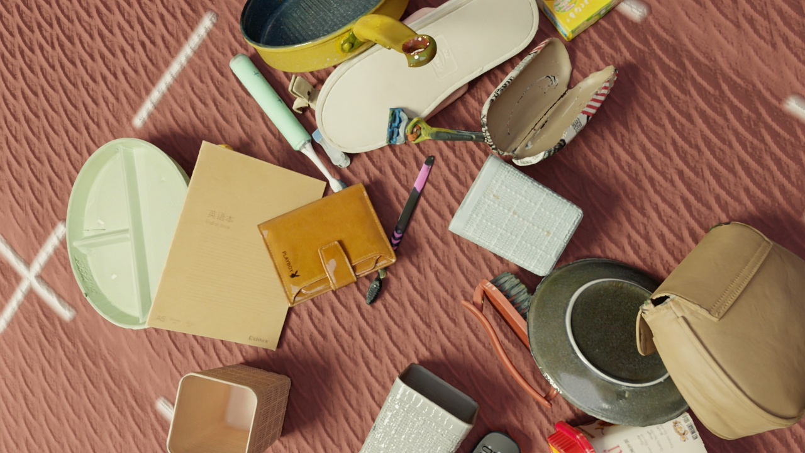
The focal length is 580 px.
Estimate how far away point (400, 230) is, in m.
0.663
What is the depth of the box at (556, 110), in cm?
59.3
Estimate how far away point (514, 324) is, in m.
0.580
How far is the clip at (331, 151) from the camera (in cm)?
69.0
